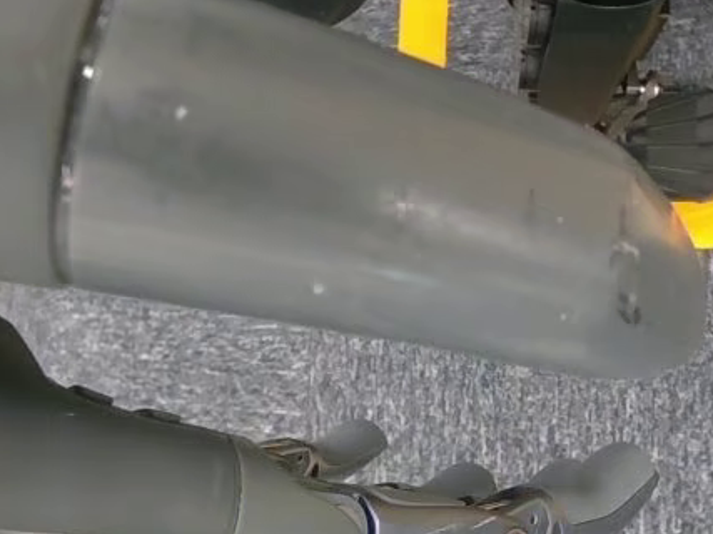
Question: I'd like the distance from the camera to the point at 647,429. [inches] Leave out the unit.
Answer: 23.8

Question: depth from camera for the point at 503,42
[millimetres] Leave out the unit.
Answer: 724

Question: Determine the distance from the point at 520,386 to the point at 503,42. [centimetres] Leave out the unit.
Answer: 34.7

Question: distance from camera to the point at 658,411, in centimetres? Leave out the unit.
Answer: 60.0

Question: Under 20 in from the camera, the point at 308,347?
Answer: no

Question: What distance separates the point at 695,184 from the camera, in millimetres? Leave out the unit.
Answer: 587

